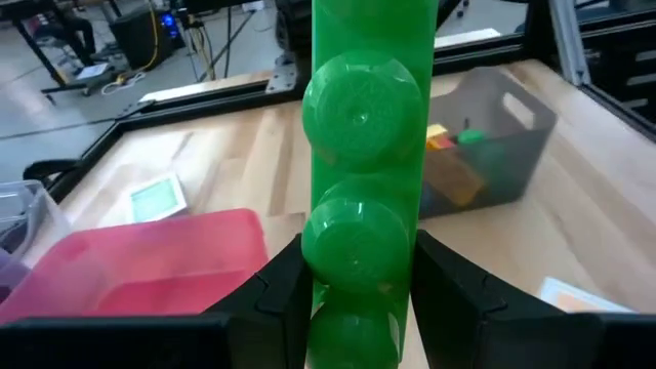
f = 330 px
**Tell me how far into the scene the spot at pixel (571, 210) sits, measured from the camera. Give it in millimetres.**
289 millimetres

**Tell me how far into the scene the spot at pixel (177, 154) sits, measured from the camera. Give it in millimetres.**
505 millimetres

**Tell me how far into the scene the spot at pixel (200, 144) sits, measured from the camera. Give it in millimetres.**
515 millimetres

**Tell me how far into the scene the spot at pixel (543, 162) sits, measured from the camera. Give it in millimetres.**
342 millimetres

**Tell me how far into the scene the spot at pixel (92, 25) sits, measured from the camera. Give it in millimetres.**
4102 millimetres

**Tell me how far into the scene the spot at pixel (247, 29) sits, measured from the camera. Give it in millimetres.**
4195 millimetres

